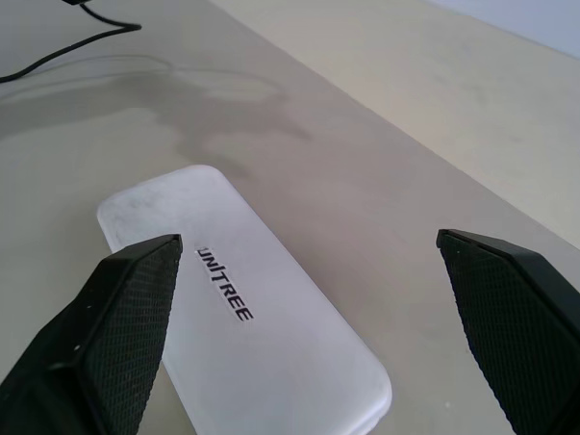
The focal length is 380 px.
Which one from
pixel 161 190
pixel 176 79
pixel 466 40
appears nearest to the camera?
pixel 161 190

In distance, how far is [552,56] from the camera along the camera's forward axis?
0.461 metres

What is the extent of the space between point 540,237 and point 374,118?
6.08 inches

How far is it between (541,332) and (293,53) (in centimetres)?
39.2

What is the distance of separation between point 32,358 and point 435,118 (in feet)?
1.127

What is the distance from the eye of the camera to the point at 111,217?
0.196 m

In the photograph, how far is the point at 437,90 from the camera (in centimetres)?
37.4

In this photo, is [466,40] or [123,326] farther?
[466,40]

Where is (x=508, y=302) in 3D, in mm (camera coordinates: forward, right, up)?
(73, 42, -16)

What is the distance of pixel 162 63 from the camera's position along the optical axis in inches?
14.20

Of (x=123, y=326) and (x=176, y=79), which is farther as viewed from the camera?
(x=176, y=79)

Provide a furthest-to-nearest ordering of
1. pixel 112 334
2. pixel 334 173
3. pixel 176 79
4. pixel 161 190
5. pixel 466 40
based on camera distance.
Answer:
pixel 466 40 → pixel 176 79 → pixel 334 173 → pixel 161 190 → pixel 112 334

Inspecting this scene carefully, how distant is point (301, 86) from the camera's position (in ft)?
1.165

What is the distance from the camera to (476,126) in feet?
1.100

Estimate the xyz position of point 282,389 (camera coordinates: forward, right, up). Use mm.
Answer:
(142, -3, -65)

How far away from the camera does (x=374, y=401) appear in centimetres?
14.1

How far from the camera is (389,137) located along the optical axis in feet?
1.017

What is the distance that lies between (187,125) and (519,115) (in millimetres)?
303

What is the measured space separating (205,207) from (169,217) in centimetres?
2.0

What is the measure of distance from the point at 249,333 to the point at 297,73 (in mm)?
288

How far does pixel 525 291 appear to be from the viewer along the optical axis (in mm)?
68

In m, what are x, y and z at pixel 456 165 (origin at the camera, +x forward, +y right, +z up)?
(0.291, 0.127, 0.040)

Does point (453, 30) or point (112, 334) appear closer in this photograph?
point (112, 334)
